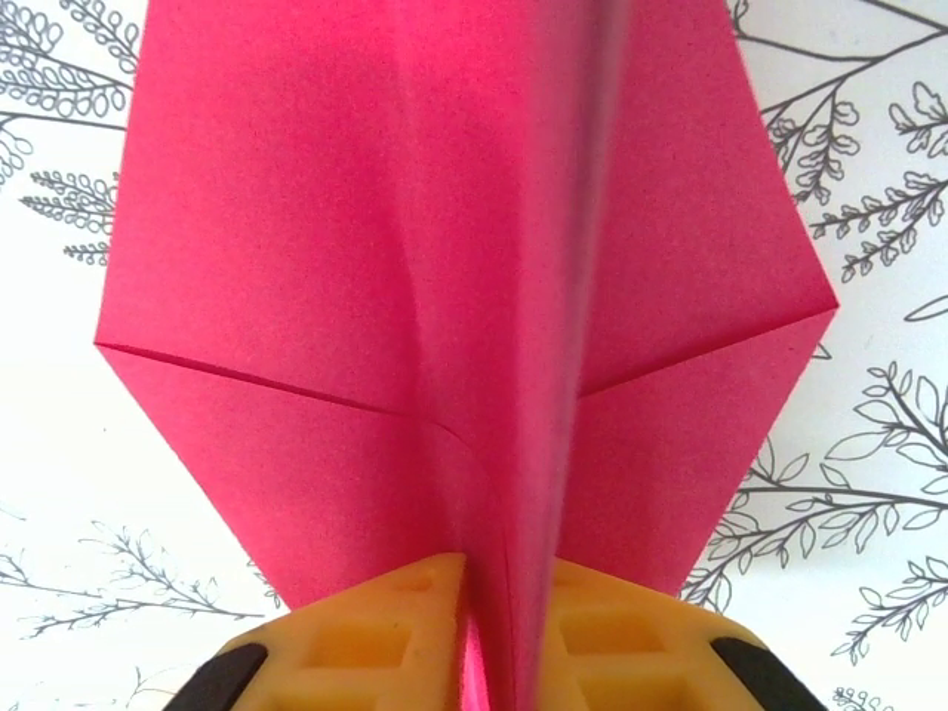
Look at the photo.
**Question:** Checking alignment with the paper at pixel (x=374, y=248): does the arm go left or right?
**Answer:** Hmm, left.

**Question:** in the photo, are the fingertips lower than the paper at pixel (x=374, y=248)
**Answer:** Yes.

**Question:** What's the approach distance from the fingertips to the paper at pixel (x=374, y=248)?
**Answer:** 7 millimetres from the fingertips.

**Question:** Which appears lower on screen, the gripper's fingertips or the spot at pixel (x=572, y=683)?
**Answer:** In the picture, the spot at pixel (x=572, y=683) appears lower than the gripper's fingertips.

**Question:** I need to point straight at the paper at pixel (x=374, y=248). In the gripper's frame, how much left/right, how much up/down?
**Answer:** It's 15 millimetres left and 52 millimetres up in the gripper's frame.

